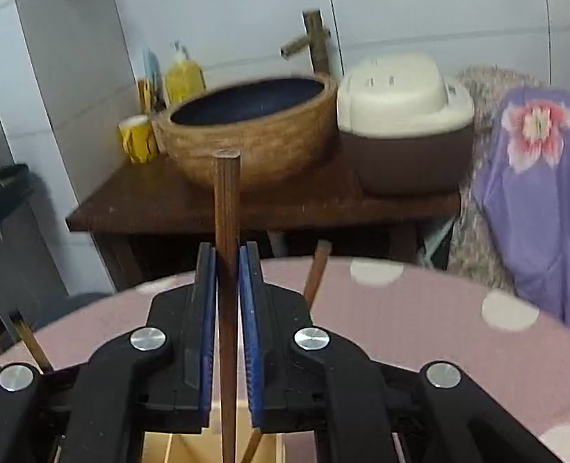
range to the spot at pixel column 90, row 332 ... 525 millimetres
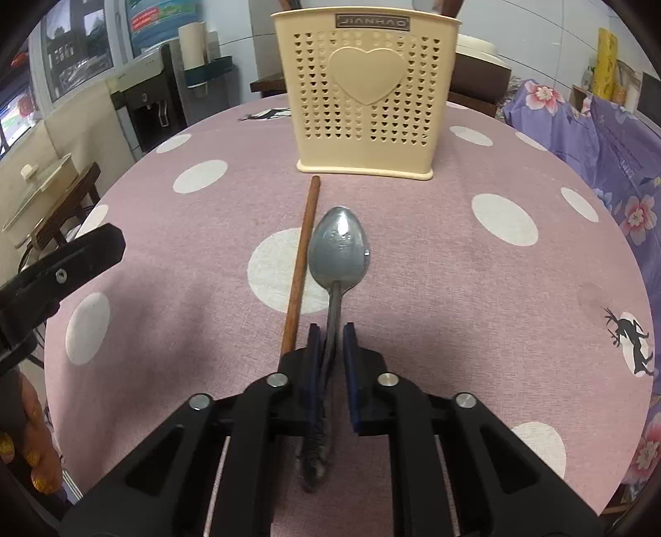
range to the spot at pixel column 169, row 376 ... 115 millimetres
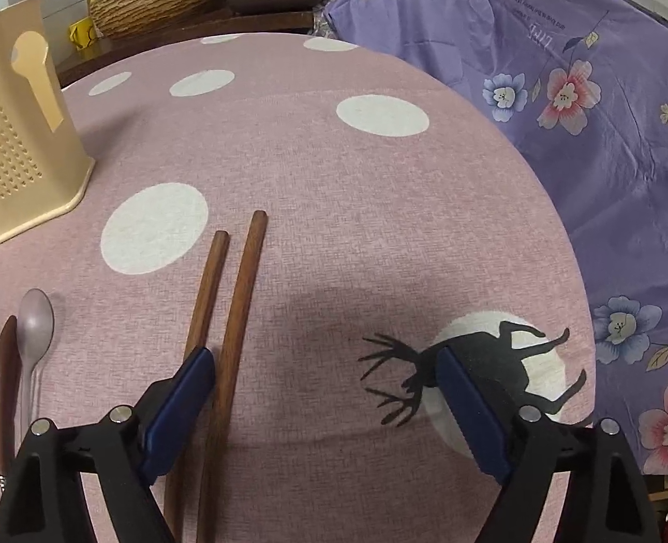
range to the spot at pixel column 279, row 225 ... 158 millimetres
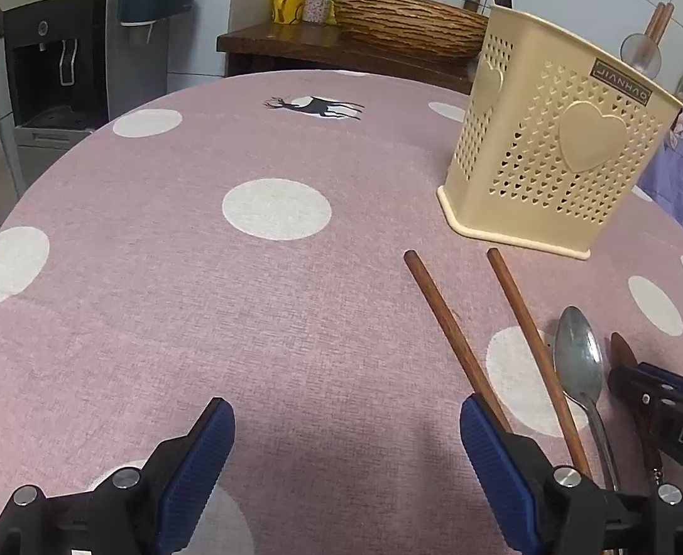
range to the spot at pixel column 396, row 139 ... 360 millimetres
